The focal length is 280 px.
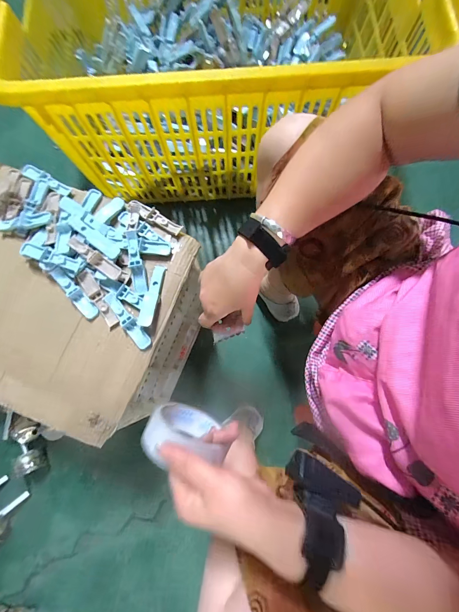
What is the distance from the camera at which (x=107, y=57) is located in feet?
2.283

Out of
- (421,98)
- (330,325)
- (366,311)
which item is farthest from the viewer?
(330,325)

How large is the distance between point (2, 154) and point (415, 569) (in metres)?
1.339

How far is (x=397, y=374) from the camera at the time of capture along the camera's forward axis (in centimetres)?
27.7

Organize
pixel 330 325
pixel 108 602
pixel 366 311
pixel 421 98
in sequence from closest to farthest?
pixel 421 98, pixel 366 311, pixel 330 325, pixel 108 602

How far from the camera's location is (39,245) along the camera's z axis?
1.445 feet

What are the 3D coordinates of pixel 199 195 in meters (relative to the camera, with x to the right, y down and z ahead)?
(-0.087, -0.320, 0.818)

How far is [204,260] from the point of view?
799 mm

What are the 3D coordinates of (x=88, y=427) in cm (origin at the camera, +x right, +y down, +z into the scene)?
(-20.1, 17.4, 40.2)

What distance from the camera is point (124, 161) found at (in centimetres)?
65.1

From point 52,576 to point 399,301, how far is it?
90.6cm

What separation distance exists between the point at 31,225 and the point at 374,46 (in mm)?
909

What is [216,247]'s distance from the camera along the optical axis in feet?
2.639

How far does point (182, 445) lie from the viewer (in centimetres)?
26.0

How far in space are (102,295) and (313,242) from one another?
0.321m

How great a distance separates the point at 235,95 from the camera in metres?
0.446

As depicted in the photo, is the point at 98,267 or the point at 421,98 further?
the point at 98,267

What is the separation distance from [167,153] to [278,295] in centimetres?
40.4

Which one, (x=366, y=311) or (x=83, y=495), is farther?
(x=83, y=495)

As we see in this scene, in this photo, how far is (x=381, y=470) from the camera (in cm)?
30.0

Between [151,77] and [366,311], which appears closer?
[366,311]

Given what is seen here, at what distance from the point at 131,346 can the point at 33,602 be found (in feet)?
2.206

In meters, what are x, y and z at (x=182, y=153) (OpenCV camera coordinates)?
(-0.107, -0.351, 0.646)
